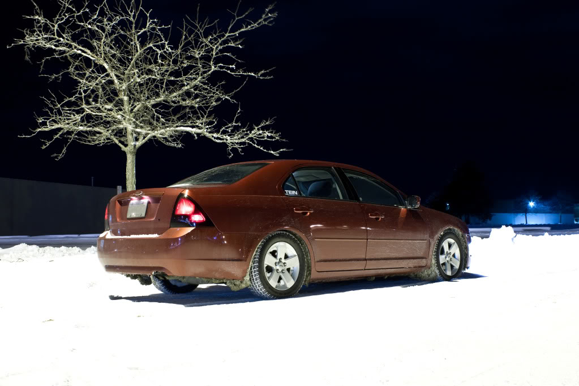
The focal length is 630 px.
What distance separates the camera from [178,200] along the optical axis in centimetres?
649

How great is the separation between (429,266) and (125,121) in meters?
8.79

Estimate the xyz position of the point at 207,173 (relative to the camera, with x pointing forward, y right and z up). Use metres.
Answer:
(7.91, -1.04, 0.25)

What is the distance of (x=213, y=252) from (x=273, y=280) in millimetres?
826

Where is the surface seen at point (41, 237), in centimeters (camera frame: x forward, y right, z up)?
(2764, -1093, -198)

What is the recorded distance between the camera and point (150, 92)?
49.4 feet

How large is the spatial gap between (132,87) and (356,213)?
9.05m

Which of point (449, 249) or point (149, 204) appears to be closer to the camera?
point (149, 204)

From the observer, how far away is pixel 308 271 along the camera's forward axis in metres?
7.15

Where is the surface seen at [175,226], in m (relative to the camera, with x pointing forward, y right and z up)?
(6.48, -1.18, -0.35)

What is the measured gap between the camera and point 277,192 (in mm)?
7043

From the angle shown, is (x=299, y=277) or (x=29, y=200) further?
(x=29, y=200)

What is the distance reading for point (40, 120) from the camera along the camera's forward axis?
14664 millimetres

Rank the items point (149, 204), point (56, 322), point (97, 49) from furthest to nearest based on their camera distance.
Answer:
point (97, 49), point (149, 204), point (56, 322)

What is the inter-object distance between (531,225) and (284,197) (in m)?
58.8

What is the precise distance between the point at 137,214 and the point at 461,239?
191 inches

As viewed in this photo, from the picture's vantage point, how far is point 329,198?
24.9 feet

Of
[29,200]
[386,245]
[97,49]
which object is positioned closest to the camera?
[386,245]

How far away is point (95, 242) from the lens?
22.7 m

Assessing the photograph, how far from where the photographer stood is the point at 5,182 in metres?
27.5

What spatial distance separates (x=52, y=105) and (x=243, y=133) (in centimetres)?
451

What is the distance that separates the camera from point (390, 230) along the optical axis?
8109 mm
